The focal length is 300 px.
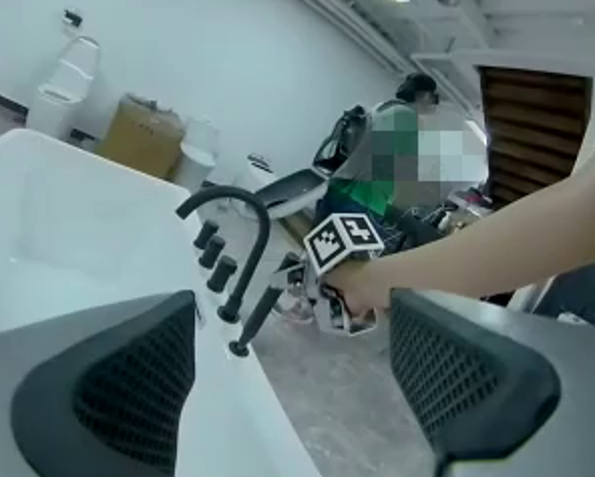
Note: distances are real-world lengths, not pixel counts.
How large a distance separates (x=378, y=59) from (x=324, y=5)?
1.257 m

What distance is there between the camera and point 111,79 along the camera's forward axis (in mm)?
2395

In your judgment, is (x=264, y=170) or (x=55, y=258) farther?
(x=264, y=170)

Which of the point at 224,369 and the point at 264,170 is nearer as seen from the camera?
the point at 224,369

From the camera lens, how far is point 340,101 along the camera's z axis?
369.7 cm

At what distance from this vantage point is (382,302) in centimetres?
40.7

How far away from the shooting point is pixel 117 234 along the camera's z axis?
1130 mm

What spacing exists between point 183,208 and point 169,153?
205.5 centimetres

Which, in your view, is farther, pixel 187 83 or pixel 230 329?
pixel 187 83

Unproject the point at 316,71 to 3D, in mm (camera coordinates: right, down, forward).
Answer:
(244, -2032, 3326)

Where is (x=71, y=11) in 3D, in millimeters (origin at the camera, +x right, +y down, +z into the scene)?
(-2167, -1953, 1881)

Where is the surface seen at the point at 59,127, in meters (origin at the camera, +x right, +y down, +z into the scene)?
(-1.952, -0.777, 1.969)

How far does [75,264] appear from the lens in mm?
1082

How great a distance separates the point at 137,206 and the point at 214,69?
2366 mm

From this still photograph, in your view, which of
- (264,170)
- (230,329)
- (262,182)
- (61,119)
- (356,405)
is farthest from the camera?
(264,170)

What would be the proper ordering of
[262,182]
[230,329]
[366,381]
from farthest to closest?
[262,182] > [366,381] > [230,329]

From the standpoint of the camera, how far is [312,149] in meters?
3.869

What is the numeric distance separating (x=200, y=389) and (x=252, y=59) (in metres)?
3.241

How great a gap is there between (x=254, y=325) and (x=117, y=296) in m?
0.836

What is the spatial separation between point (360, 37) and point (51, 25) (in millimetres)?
3504

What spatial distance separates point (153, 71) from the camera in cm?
253.6

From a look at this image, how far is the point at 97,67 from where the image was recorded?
215.5cm

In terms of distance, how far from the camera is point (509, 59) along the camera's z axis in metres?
2.251
